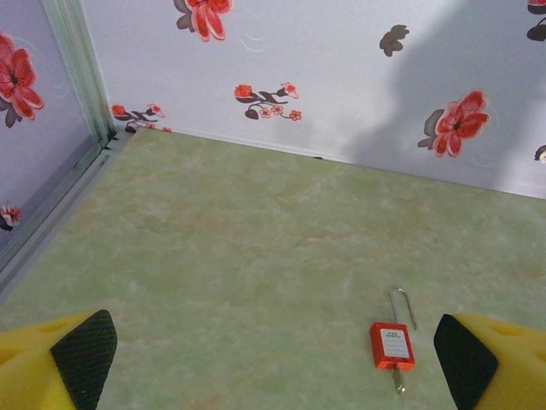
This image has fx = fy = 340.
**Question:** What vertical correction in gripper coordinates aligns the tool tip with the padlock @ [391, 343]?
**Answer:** Move 0.241 meters down.

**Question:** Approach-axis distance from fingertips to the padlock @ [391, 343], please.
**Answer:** Approx. 0.181 meters.

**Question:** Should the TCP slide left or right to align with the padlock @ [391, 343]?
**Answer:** Pretty sure it's right.

